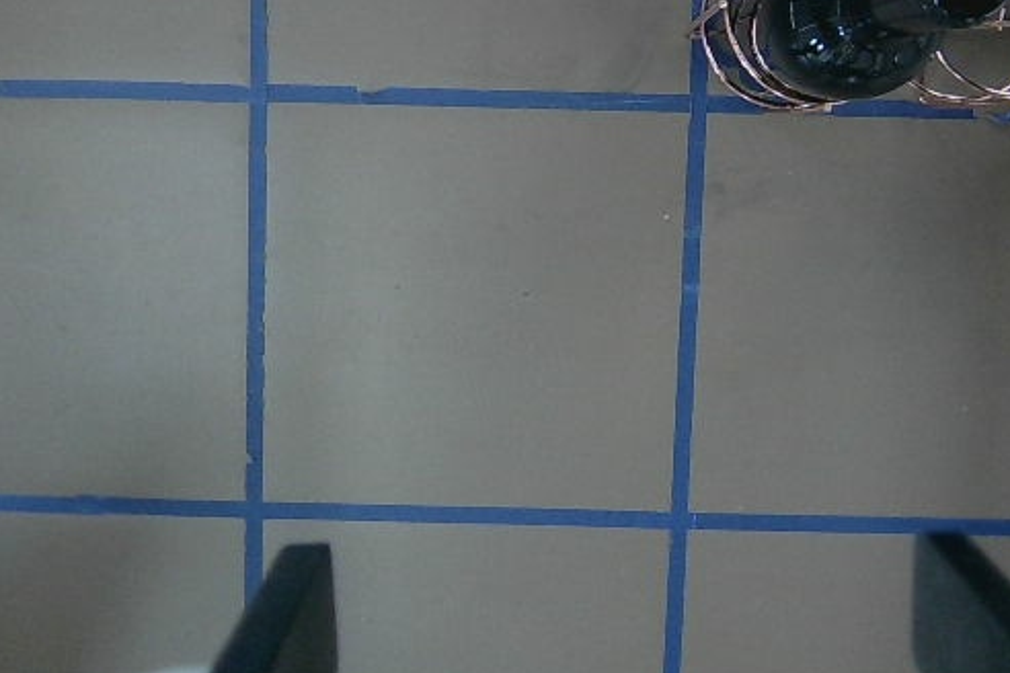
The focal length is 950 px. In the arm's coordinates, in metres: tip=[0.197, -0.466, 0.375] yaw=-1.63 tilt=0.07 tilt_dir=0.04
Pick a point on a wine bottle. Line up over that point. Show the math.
Wine bottle: pixel (855, 7)
Going straight down, the gripper lands at: (575, 294)
Gap right in the picture ≈ 0.099 m
Gap up in the picture ≈ 0.124 m
Picture right, in the arm's axes = (cos(yaw), sin(yaw)) = (cos(-1.63), sin(-1.63)) = (-0.059, -0.998)
Picture up, in the arm's axes = (-sin(yaw), cos(yaw)) = (0.998, -0.059)
Move = gap right * picture right + gap up * picture up = 0.099 * (-0.059, -0.998) + 0.124 * (0.998, -0.059) = (0.118, -0.106) m
Target = tip + move = (0.197, -0.466) + (0.118, -0.106) = (0.315, -0.572) m
Length of the move = sqrt(0.118^2 + (-0.106)^2) = 0.159 m
Lined up to begin with (within 0.02 m)? 0.159 >= 0.02, so no
